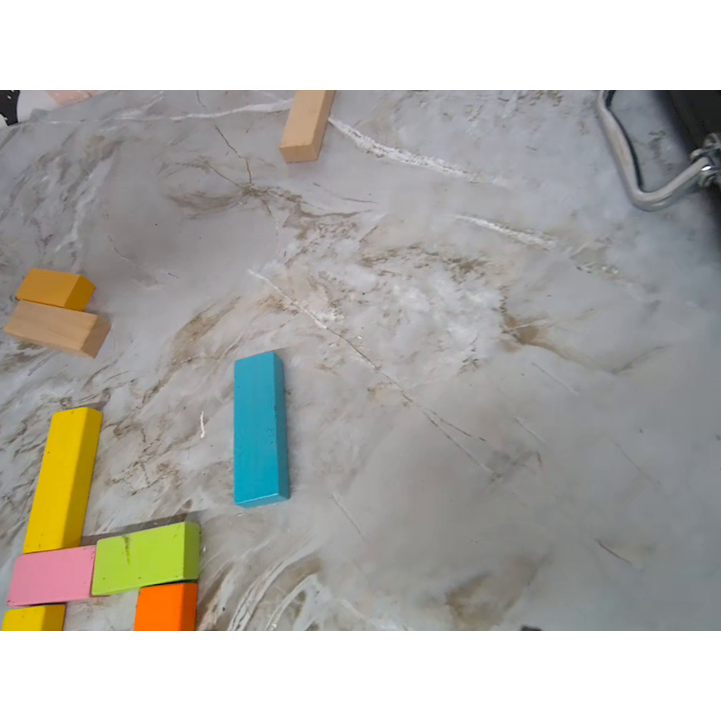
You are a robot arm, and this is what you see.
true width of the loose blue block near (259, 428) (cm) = 3.3
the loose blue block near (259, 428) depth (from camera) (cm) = 24.7
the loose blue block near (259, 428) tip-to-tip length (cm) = 9.1
